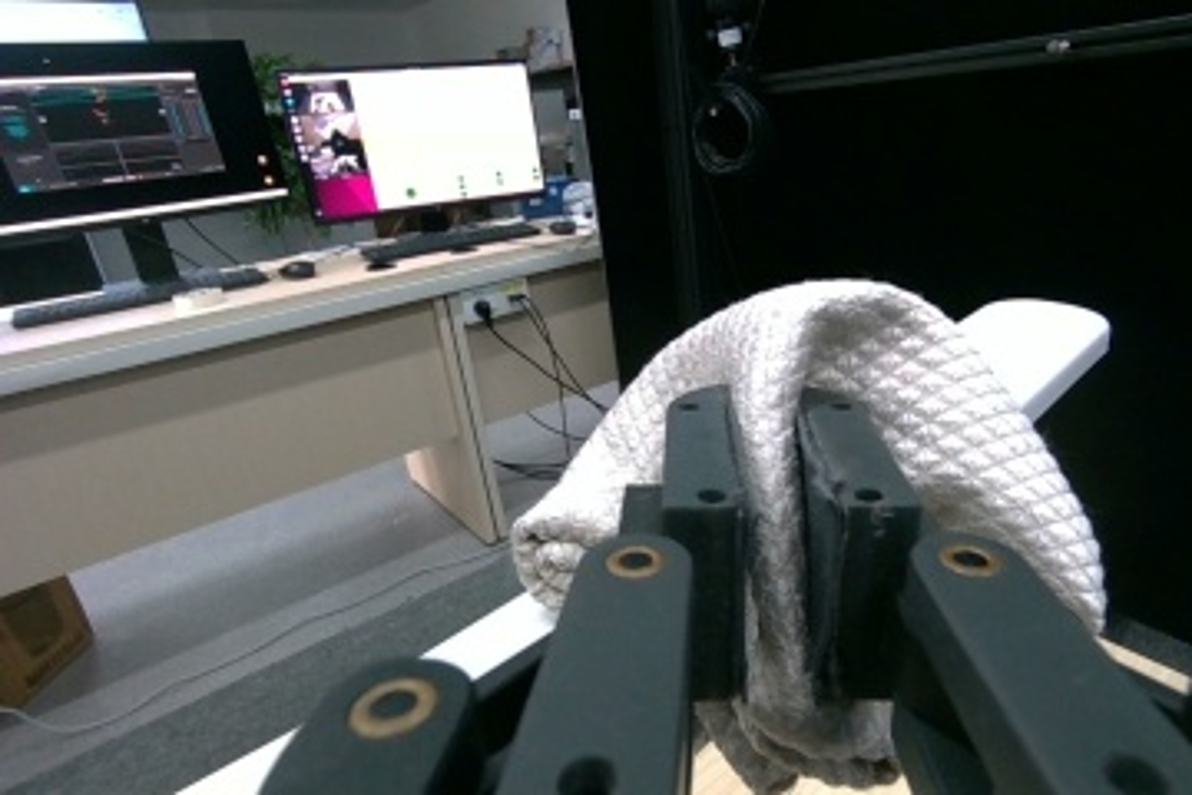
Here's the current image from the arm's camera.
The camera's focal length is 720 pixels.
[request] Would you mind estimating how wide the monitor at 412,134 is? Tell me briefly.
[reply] The monitor at 412,134 has a width of 35.9 cm.
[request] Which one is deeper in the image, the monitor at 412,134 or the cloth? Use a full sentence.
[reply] Of the cloth and the monitor at 412,134, the more remote from the camera is the monitor.
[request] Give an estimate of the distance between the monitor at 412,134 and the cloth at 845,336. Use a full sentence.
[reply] Measured in 3D, the distance from the monitor at 412,134 to the cloth at 845,336 is 197.4 cm.
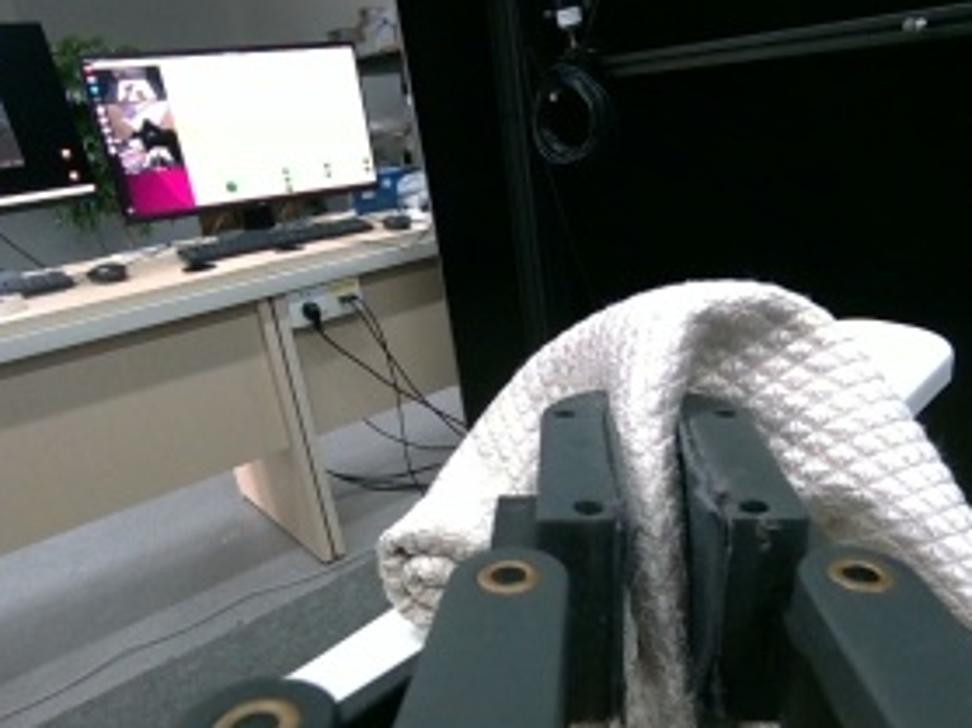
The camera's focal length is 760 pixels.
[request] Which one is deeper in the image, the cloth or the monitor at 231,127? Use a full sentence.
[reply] Of the monitor at 231,127 and the cloth, the more remote from the camera is the monitor.
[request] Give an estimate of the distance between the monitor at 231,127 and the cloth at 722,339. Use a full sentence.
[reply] Measured in 3D, the distance from the monitor at 231,127 to the cloth at 722,339 is 196.3 cm.
